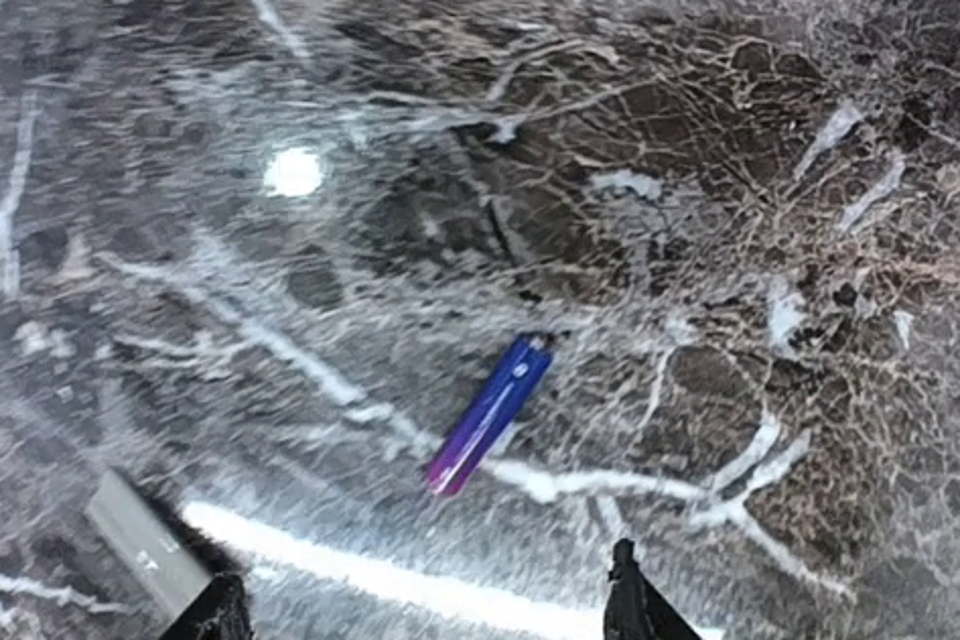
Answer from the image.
[request] How far across, left or right, is the blue-purple battery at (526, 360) from the jaws?
[reply] Right: 2.2 cm.
[request] How far forward, along the gripper's axis, is the blue-purple battery from the tips of the jaws?
[reply] 6.6 cm.
